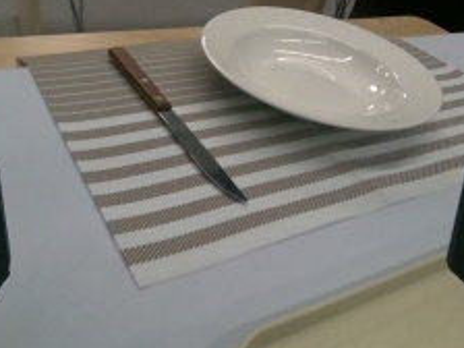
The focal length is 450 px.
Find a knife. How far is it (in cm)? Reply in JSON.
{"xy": [141, 83], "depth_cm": 36.9}
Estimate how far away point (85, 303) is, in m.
0.222
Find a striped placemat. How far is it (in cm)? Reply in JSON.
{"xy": [315, 172], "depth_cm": 32.8}
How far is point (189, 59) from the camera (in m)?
0.434
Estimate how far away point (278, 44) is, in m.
0.450
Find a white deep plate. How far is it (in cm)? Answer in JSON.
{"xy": [307, 63], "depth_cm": 44.8}
